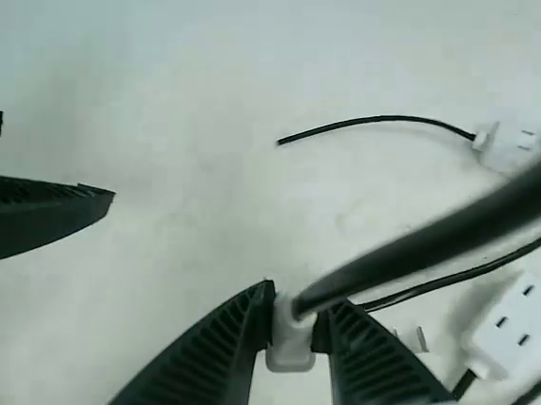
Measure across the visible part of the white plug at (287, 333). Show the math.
True size ≈ 1.2 cm
Edges: (271, 332), (312, 335)
Size in the image = √((312 - 271)² + (335 - 332)²) = 41 px
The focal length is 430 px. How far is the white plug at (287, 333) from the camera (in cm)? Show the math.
Depth = focal length · true size / size in the image = 430 · 1.2 / 41 = 12.6 cm
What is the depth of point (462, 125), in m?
0.282
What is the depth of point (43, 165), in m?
0.299
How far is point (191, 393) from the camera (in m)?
0.086
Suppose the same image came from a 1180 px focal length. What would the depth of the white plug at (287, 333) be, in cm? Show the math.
Depth = focal length · true size / size in the image = 1180 · 1.2 / 41 = 34.5 cm
